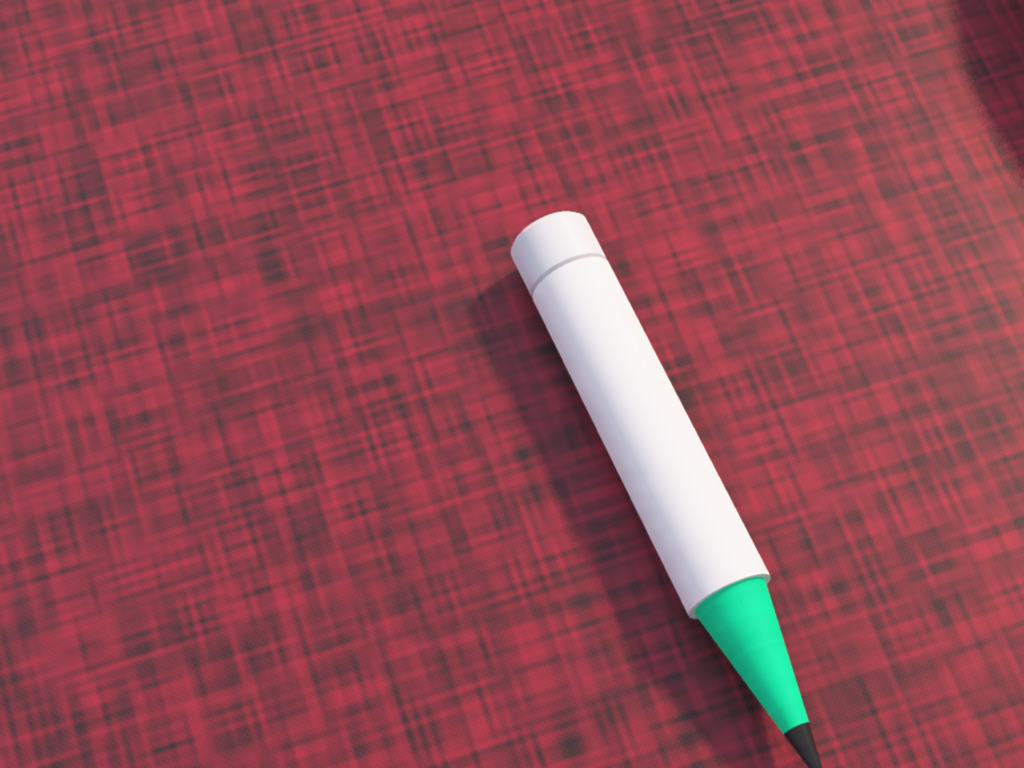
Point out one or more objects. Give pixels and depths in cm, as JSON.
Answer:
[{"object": "marker", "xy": [661, 461], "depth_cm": 36.2}]

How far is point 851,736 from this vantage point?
1.170 feet

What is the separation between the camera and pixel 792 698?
1.142 feet

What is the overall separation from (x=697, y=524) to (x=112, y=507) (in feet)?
0.366

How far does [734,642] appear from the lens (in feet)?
1.154

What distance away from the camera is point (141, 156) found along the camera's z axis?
409 millimetres

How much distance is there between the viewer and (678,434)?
1.197 feet

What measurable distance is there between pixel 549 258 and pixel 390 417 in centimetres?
4.4

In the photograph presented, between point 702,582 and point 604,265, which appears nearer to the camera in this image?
point 702,582

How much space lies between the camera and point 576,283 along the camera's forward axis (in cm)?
37.8

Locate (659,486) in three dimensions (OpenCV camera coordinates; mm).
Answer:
(27, 19, 361)

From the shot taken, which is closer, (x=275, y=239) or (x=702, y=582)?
(x=702, y=582)

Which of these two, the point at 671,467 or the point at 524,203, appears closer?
the point at 671,467

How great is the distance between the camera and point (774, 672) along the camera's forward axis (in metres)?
0.349

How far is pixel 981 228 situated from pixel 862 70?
44 mm

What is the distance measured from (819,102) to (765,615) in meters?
0.120

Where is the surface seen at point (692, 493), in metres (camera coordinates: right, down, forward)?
(0.033, 0.020, 0.359)

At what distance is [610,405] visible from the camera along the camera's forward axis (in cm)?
36.9
